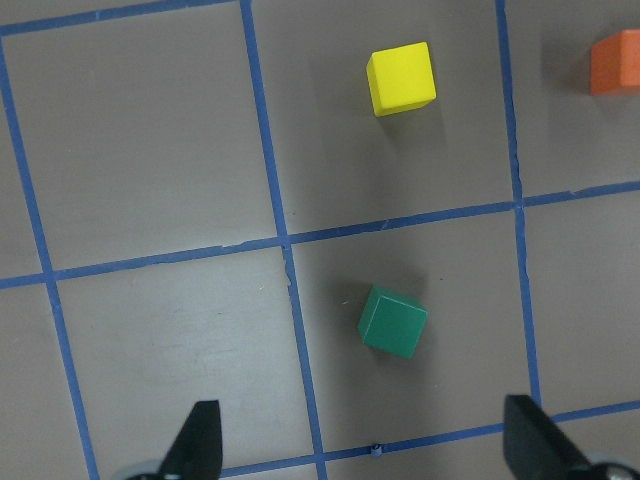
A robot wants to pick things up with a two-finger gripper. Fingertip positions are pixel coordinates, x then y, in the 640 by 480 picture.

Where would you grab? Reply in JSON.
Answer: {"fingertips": [[359, 91], [435, 76]]}

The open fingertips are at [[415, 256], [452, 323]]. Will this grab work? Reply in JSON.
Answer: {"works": false, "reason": "misses"}

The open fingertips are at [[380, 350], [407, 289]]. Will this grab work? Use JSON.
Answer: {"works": true}

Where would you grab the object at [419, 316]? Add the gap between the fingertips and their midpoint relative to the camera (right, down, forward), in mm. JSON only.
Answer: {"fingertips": [[350, 305], [427, 333]], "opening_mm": 85, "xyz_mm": [66, 82, 470]}

